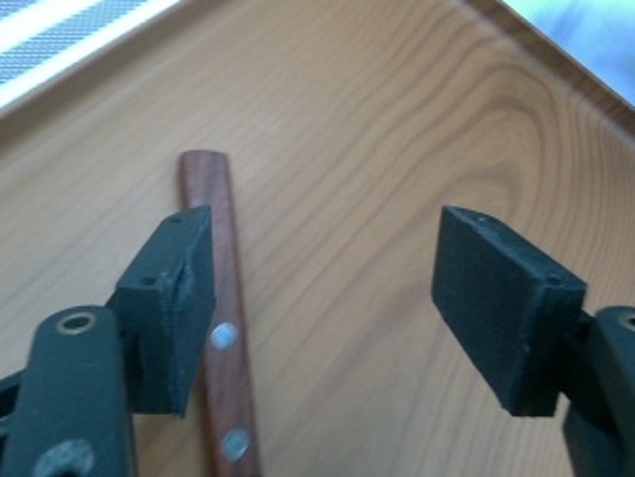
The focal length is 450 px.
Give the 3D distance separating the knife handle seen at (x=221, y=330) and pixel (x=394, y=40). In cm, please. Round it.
17 cm
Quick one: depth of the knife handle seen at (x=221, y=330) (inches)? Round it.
5 in
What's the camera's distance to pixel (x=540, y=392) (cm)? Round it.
8 cm
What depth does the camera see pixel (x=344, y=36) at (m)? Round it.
0.21 m
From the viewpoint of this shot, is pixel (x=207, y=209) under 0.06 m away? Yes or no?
No
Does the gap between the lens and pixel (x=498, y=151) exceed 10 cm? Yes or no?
Yes
